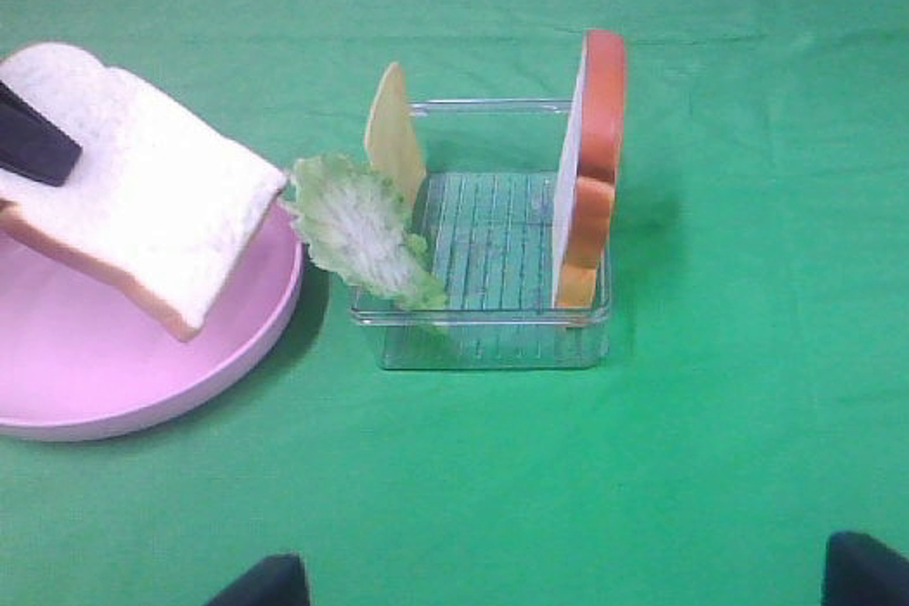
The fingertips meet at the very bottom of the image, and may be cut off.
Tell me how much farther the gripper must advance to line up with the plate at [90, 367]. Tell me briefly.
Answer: Approximately 33.6 cm.
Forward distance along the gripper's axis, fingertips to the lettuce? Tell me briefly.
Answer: 34.9 cm ahead.
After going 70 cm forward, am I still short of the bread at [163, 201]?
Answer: No.
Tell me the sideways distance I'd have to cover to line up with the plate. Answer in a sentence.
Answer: My estimate is 23.8 cm left.
